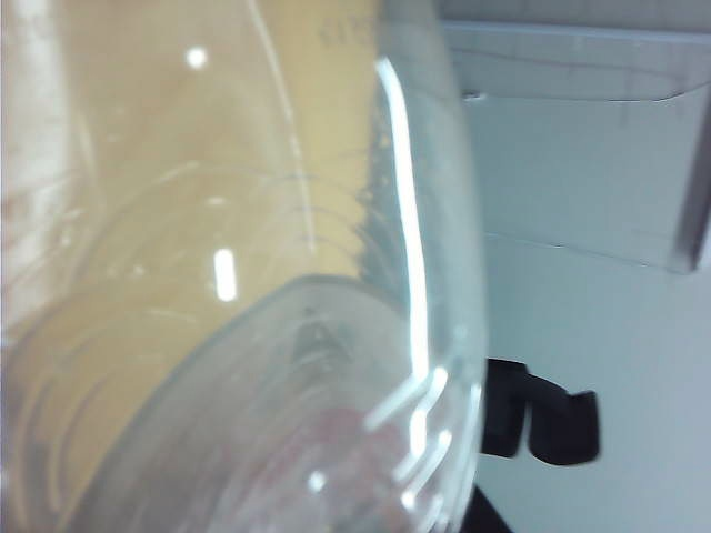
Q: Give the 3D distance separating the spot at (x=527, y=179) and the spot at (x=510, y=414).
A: 76 cm
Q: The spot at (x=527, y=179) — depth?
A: 156 cm
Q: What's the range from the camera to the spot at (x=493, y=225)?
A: 162 cm
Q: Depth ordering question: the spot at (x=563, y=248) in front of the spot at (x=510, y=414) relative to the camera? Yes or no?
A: no
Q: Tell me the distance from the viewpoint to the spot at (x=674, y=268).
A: 148 cm
